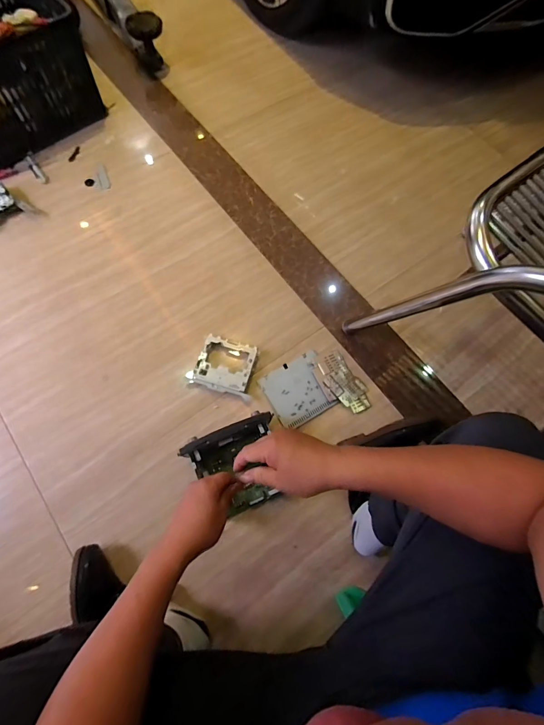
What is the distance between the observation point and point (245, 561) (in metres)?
0.786

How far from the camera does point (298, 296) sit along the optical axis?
3.389ft

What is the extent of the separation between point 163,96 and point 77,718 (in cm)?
167.2

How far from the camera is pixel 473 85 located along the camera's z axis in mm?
1369

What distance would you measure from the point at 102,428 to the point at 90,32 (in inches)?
65.78

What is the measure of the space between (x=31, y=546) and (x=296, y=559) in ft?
1.947

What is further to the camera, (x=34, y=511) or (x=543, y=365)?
(x=543, y=365)

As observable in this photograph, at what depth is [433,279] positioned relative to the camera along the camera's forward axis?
100.4cm

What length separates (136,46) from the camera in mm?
1347

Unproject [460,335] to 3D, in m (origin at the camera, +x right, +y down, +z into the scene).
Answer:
(0.549, -0.080, 1.028)

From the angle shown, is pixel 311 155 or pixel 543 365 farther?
pixel 311 155

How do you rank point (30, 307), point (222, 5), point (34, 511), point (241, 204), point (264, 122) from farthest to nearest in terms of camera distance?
point (222, 5), point (264, 122), point (241, 204), point (30, 307), point (34, 511)

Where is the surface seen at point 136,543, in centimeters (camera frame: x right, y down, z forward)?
(-29.9, 39.9, 78.0)

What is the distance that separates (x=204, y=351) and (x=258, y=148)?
0.818m

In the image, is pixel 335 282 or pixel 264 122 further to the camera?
pixel 264 122

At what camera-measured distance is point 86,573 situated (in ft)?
2.300

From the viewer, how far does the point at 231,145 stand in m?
1.264

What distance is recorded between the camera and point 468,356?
1.026 meters

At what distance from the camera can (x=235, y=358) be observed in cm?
93.3

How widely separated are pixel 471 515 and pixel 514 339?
0.845m

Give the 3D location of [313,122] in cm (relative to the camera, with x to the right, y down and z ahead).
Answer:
(15.4, -89.1, 131.1)

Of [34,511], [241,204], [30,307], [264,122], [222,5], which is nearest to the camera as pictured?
[34,511]

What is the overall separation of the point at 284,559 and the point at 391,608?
0.391 meters
